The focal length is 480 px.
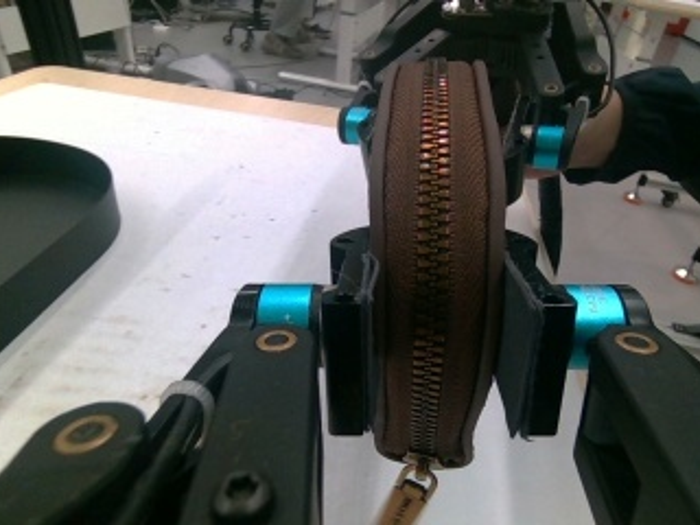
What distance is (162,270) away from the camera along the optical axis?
288 mm

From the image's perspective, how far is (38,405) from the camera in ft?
0.686

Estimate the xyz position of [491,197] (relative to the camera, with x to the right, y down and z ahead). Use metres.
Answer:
(0.026, -0.012, 0.086)

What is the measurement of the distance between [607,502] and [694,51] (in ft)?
13.533

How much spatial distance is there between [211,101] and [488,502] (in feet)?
1.660

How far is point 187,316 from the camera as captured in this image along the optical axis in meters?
0.259

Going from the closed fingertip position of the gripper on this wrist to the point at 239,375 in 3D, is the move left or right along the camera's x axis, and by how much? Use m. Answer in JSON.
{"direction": "left", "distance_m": 0.034}

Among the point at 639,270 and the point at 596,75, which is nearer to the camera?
the point at 596,75

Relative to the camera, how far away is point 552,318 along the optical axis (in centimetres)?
7.2

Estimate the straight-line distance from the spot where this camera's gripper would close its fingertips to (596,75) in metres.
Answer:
0.134

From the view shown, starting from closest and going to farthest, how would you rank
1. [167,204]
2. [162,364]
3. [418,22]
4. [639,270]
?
1. [418,22]
2. [162,364]
3. [167,204]
4. [639,270]

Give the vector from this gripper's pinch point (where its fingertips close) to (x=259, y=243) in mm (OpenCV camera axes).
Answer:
(-78, -20, 206)

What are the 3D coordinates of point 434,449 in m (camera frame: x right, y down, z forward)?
(0.018, 0.039, 0.099)

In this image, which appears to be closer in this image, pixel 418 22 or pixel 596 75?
pixel 596 75

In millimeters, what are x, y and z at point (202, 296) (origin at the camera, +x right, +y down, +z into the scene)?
(-82, 19, 272)

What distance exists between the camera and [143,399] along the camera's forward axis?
0.215 m

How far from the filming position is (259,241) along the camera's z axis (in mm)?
320

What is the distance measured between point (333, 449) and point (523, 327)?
5.76 inches

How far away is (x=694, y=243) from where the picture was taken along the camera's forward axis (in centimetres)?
180.1

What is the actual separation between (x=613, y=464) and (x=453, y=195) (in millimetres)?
51

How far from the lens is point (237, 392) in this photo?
0.063m

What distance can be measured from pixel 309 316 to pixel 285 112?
485 mm

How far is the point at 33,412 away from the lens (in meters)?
0.206

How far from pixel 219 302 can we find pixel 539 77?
195 mm

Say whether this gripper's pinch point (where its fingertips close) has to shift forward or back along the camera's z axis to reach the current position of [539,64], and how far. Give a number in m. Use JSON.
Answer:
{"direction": "forward", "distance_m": 0.072}

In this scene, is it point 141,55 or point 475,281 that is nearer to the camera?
point 475,281

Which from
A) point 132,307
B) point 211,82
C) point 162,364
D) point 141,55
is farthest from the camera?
point 141,55
